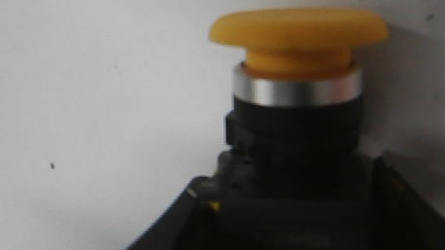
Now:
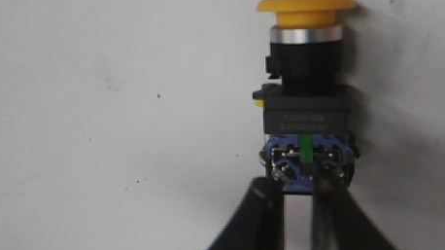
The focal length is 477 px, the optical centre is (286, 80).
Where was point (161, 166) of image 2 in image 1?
out of view
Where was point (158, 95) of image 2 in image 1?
[52, 165]
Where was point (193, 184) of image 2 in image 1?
out of view
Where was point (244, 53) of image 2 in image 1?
[187, 99]
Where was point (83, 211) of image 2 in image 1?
out of view
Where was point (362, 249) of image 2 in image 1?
on the gripper
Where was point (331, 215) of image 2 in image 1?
on the gripper
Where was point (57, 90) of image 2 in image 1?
out of view
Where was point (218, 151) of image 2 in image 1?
out of view
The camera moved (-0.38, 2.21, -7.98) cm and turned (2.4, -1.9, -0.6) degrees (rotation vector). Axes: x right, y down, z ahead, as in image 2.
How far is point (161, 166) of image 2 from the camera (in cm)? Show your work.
Same point in image 1: out of view, so can't triangulate
Depth by eye ≈ 22.1 cm
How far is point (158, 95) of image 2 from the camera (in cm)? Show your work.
Same point in image 1: (52, 165)
Lens distortion: small
Corrected for the turn = (52, 165) rotated by (-2.4, 1.9, 0.6) degrees = (69, 182)
Parallax in x = 69 - 158 = -89 px
Pixels from centre = 69 - 286 = -217 px
Depth = (focal length · move right - pixels from centre · move ahead) / parallax = (477 · (-0.38) - (-217) · (-7.98)) / (-89) = (-181.26 - 1731.66) / (-89) = -1912.92 / (-89) = 21.5 cm
